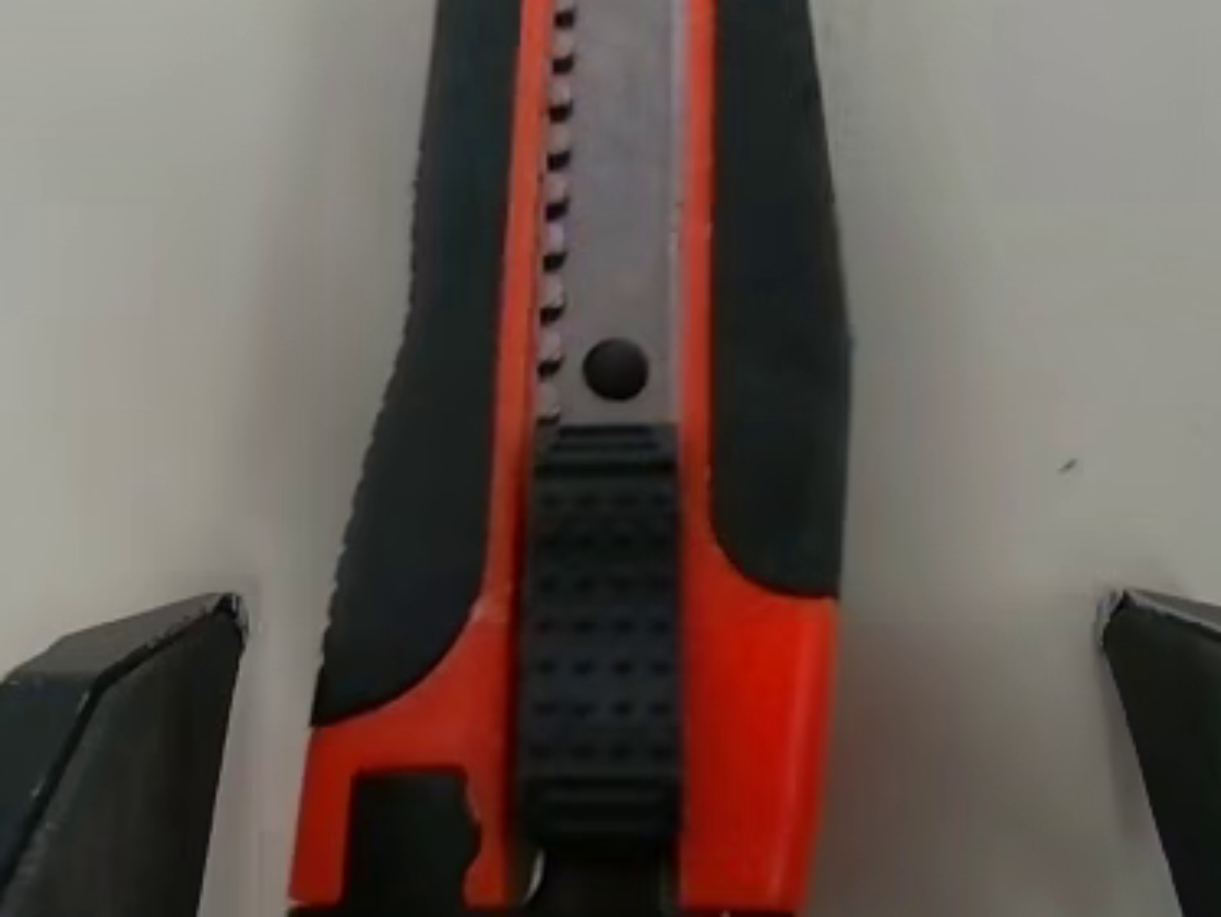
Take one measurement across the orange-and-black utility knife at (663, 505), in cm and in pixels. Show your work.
Actual size ≈ 3.5 cm
Endpoints: (368, 467), (839, 529)
Size in pixels = √((839 − 368)² + (529 − 467)²) = 475 px
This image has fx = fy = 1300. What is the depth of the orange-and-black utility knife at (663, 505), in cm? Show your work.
Depth = focal length × actual size / size in pixels = 1300 × 3.5 / 475 = 9.6 cm
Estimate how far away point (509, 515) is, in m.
0.10
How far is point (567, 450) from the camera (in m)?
0.10
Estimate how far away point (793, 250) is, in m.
0.10
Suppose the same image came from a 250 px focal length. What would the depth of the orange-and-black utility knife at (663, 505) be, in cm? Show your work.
Depth = focal length × actual size / size in pixels = 250 × 3.5 / 475 = 1.8 cm
